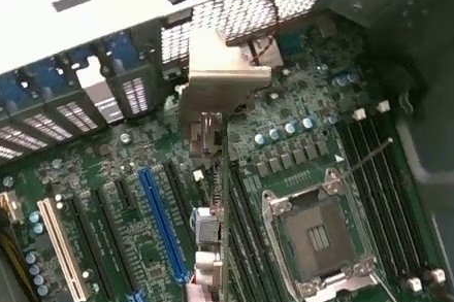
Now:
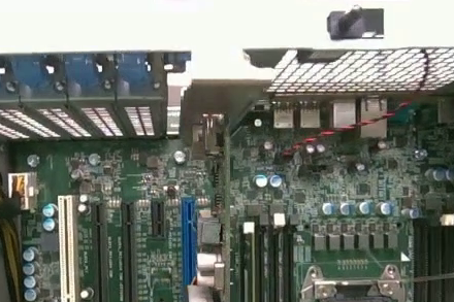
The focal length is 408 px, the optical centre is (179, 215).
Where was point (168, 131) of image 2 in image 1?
[109, 120]
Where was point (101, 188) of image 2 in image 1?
[70, 185]
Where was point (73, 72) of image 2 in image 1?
[5, 93]
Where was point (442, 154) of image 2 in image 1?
[340, 62]
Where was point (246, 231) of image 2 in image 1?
[197, 178]
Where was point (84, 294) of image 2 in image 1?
[85, 274]
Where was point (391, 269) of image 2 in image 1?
[331, 171]
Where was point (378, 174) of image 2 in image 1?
[293, 97]
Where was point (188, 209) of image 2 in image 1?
[145, 178]
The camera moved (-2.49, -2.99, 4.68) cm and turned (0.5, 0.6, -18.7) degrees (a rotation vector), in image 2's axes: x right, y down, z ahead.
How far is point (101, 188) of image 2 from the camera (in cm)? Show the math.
Same point in image 1: (70, 185)
Lens distortion: small
Corrected for the turn = (70, 185) rotated by (-0.5, -0.6, 18.7) degrees = (80, 154)
Shift in y = 154 − 188 = -34 px
Pixels from centre = 154 − 215 = -61 px
Depth = (focal length × move down − pixels from centre × move ahead) ÷ shift = (408 × (-2.99) − (-61) × 4.68) ÷ (-34) = (-1219.92 − (-285.48)) ÷ (-34) = -934.44 ÷ (-34) = 27.5 cm
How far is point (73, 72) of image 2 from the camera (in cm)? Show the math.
Same point in image 1: (5, 93)
Lens distortion: small
Corrected for the turn = (5, 93) rotated by (-0.5, -0.6, 18.7) degrees = (48, 46)
Shift in y = 46 − 72 = -26 px
Pixels from centre = 46 − 215 = -169 px
Depth = (focal length × move down − pixels from centre × move ahead) ÷ shift = (408 × (-2.99) − (-169) × 4.68) ÷ (-26) = (-1219.92 − (-790.92)) ÷ (-26) = -429 ÷ (-26) = 16.5 cm
